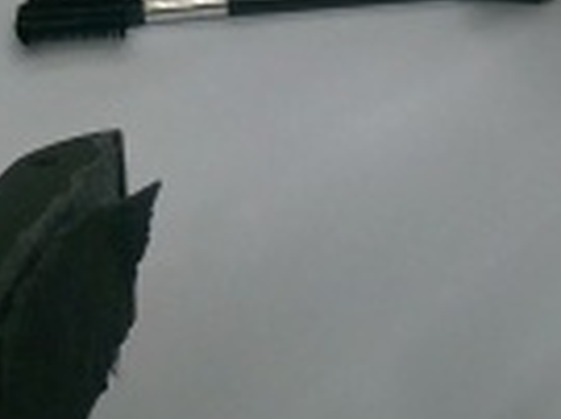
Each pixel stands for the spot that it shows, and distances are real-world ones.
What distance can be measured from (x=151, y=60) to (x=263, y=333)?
0.078 meters

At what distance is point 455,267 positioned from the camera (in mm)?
182

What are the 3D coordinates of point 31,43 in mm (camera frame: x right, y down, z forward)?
(-59, -40, 217)

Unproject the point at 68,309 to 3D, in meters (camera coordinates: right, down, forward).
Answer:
(-0.018, 0.008, 0.080)

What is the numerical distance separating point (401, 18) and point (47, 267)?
0.167 metres

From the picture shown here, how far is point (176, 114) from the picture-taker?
8.09 inches

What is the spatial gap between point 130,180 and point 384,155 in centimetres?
5.5

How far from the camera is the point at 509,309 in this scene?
177mm

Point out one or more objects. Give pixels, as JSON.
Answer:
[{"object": "narrow silver band", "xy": [184, 6]}]

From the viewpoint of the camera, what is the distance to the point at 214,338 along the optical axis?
173mm

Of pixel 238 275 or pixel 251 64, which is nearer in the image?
pixel 238 275

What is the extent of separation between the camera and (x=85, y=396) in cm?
8.6

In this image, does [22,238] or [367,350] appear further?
[367,350]

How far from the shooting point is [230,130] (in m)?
0.203

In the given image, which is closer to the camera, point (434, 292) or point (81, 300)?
point (81, 300)

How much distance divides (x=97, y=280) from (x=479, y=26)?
6.39 inches

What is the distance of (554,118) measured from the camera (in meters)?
0.206

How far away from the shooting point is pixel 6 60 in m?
0.214
